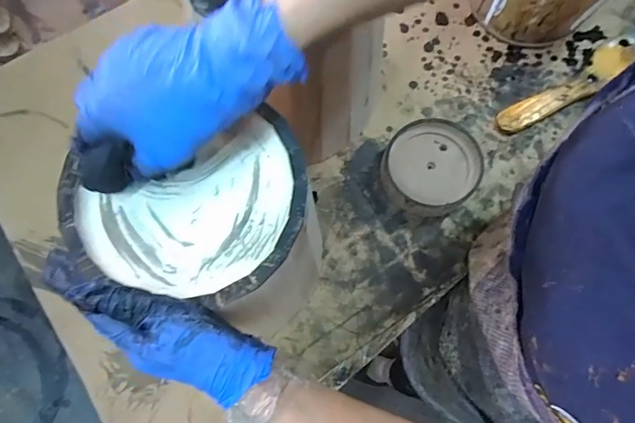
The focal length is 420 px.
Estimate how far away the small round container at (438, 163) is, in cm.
50.0
